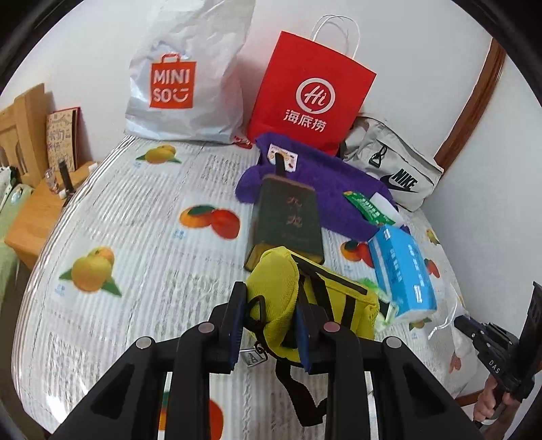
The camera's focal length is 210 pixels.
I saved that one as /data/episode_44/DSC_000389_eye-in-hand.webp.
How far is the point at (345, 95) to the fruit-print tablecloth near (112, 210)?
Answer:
about 48.6 cm
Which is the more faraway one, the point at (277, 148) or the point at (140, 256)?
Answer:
the point at (277, 148)
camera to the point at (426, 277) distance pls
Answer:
about 25.9 cm
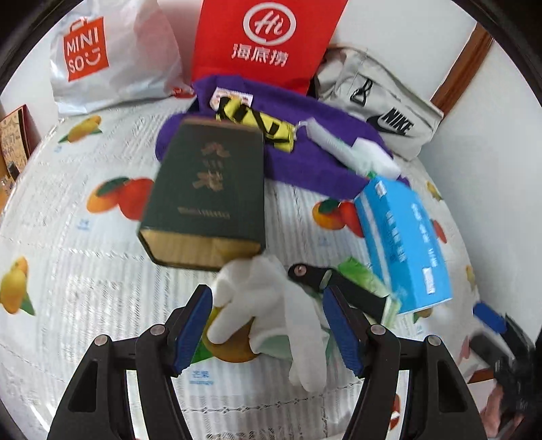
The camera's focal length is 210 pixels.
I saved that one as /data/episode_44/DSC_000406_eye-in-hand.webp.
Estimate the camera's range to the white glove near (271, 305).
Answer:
about 12.9 cm
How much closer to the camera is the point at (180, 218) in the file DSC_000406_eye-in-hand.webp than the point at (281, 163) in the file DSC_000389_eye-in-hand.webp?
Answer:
28.4 cm
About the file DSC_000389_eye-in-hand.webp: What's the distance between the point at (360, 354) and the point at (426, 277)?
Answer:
about 30.1 cm
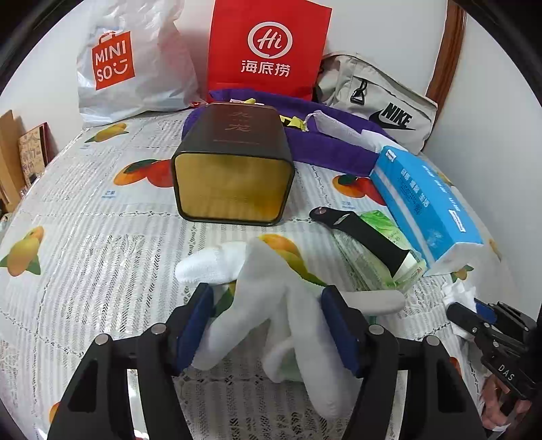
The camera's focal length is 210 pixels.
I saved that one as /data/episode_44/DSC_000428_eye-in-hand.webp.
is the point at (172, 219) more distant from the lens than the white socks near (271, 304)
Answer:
yes
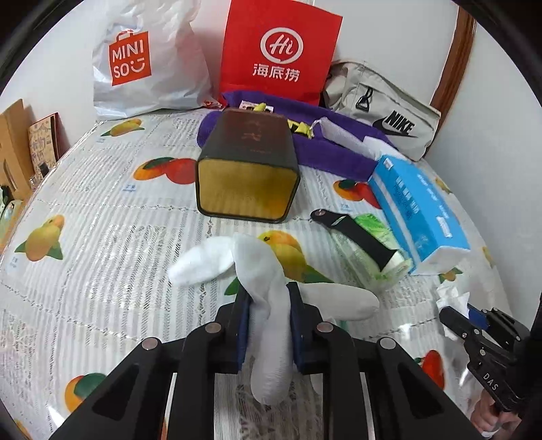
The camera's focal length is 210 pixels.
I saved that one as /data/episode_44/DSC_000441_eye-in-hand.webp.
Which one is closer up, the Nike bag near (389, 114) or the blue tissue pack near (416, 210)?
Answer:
the blue tissue pack
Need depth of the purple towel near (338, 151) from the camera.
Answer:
about 24.9 cm
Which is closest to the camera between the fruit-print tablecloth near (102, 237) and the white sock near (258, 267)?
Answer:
the white sock
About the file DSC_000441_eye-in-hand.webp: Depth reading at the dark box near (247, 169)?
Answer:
about 14.5 cm
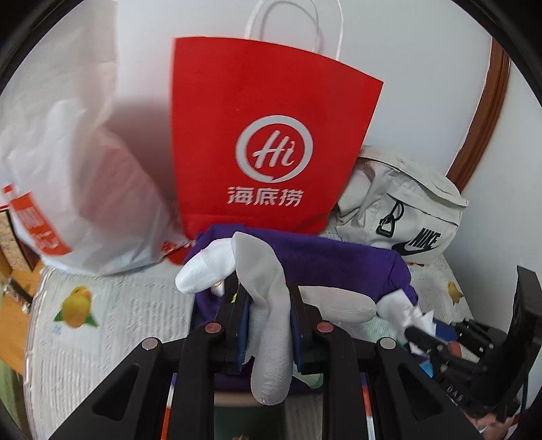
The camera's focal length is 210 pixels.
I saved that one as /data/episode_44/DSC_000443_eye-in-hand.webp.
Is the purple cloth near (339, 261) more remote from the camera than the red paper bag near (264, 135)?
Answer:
yes
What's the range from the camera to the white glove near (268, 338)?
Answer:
about 8.6 cm
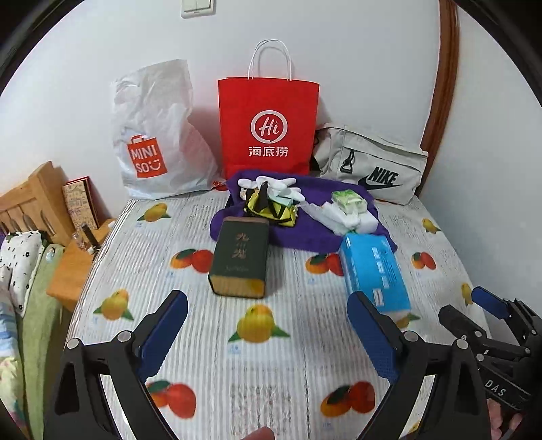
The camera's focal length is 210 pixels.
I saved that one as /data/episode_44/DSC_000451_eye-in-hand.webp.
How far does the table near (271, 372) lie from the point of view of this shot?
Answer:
about 23.4 cm
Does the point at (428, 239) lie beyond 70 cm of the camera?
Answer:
no
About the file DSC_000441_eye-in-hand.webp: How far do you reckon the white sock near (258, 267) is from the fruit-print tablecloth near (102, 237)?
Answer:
about 14.7 cm
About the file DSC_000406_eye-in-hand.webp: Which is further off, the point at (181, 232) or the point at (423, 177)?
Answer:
the point at (423, 177)
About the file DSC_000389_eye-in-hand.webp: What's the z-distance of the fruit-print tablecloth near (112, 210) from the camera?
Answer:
about 22.7 cm
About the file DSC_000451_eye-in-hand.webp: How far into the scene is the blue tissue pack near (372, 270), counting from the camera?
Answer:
about 29.0 cm
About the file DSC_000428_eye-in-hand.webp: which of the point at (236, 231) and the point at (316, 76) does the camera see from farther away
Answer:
the point at (316, 76)
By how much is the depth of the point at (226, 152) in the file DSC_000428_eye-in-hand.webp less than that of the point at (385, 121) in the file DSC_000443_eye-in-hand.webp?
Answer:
20.5 cm
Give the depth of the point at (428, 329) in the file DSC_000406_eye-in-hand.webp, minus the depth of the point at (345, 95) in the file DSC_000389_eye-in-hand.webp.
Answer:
-16.0 cm
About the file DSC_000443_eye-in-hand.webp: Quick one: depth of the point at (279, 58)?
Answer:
about 13.9 cm
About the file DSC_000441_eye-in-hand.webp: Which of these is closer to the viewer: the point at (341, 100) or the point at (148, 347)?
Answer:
the point at (148, 347)
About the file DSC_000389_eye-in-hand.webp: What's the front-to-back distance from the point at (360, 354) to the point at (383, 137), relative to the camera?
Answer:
about 35.7 cm
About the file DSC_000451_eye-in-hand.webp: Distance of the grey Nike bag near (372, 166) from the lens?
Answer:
about 46.6 cm
